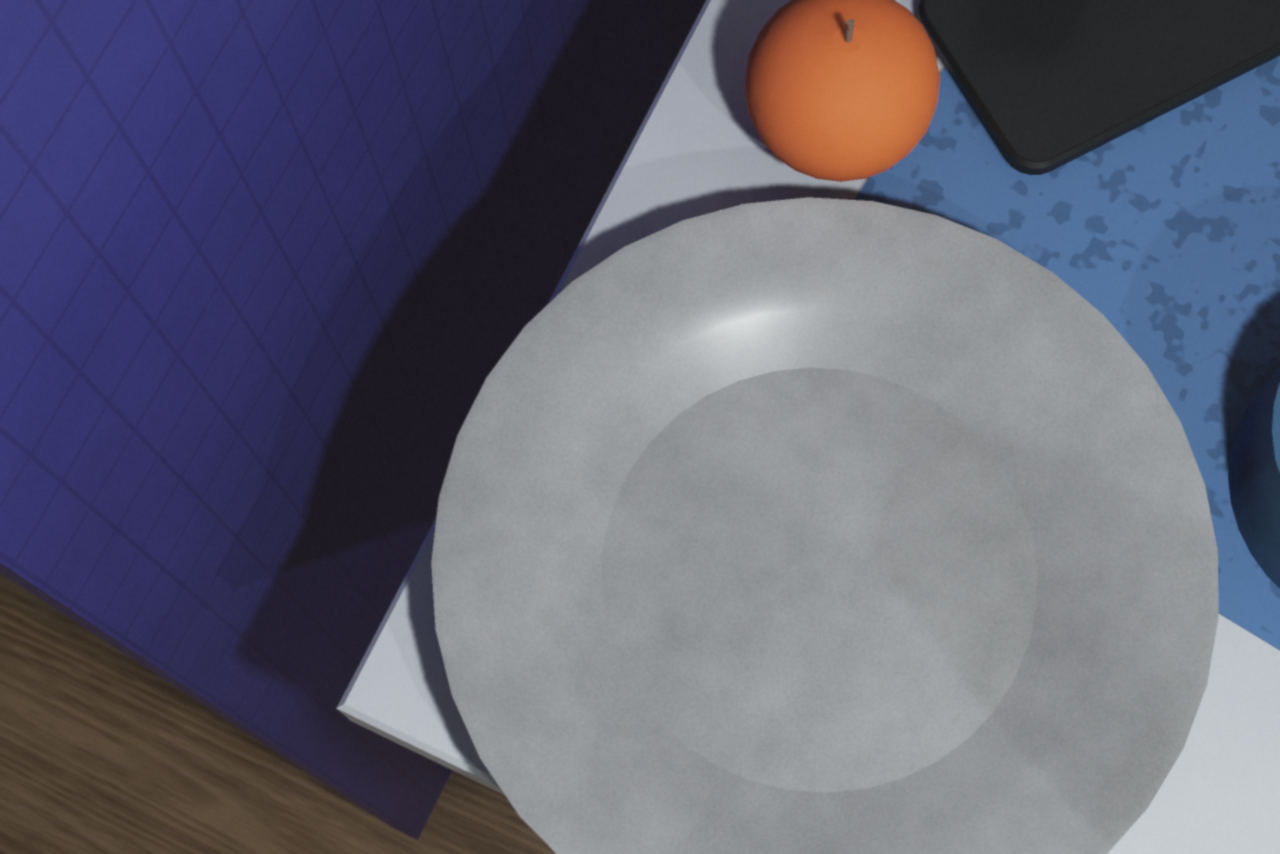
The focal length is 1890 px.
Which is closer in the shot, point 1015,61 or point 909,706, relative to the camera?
point 909,706

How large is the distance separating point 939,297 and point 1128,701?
0.137 metres

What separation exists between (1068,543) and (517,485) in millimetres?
170

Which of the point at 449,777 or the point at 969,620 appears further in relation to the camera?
the point at 449,777

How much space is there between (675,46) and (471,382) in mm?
226

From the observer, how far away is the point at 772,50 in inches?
23.05

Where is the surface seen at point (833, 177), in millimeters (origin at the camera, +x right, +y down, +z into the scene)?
(62, -79, 600)

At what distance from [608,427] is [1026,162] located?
16.3 cm

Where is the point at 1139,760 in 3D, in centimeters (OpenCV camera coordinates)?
(14.3, 9.6, 54.2)

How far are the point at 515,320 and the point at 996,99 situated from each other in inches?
13.29

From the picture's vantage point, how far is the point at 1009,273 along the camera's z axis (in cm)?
58.8

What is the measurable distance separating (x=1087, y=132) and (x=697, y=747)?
0.238 meters

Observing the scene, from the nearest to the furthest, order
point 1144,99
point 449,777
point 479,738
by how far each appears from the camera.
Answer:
point 479,738, point 1144,99, point 449,777

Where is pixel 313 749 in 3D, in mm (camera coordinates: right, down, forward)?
(-153, 151, 884)

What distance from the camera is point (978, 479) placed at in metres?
0.588

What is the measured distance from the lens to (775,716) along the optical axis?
56.7 cm

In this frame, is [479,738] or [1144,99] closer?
[479,738]

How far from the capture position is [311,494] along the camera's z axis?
2.369 ft

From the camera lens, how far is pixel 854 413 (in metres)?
0.596

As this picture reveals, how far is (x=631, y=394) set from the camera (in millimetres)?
595

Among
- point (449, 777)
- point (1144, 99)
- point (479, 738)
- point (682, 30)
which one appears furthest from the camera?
point (449, 777)

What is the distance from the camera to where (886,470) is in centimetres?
59.0

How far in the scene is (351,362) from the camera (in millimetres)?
701
